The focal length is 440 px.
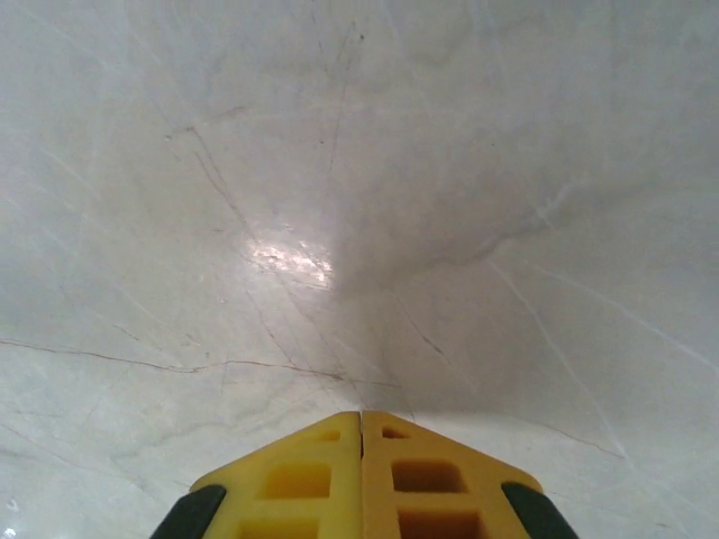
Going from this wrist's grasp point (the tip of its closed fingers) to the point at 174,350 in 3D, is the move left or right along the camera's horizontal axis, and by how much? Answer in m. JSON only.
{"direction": "left", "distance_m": 0.045}

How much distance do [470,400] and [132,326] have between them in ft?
0.262

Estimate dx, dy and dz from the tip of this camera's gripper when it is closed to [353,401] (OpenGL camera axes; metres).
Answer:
(-0.002, 0.005, -0.008)

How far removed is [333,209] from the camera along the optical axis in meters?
0.079

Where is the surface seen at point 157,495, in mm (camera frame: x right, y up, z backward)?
(-63, -73, -141)

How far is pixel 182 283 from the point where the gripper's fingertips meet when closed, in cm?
5.0

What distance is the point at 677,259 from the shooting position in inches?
2.74

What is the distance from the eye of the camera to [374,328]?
0.089 m

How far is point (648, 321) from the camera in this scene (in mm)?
76

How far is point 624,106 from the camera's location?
61 mm

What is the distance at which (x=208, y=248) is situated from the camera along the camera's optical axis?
0.291 feet

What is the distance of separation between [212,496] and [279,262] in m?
0.042

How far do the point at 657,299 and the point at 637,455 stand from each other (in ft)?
0.126

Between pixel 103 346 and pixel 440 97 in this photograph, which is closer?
pixel 440 97

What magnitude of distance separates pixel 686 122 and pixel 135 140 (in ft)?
0.290

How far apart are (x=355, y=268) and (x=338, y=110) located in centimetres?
2.9

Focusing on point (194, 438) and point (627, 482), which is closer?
point (627, 482)

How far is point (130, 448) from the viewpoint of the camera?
0.131m

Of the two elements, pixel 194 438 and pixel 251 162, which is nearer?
pixel 251 162

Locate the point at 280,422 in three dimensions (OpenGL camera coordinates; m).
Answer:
(-0.018, -0.038, -0.110)

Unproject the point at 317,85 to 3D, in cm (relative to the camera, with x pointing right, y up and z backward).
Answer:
(-0.6, 2.9, -6.9)

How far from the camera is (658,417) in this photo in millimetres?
85

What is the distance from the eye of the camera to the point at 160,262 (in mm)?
93

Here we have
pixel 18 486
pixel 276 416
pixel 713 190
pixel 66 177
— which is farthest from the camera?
pixel 18 486

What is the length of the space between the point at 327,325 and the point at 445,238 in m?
0.031

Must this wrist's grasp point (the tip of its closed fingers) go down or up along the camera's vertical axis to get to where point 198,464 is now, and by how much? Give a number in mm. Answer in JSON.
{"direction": "down", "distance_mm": 21}

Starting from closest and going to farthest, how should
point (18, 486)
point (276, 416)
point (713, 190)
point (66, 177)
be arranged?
point (713, 190)
point (66, 177)
point (276, 416)
point (18, 486)
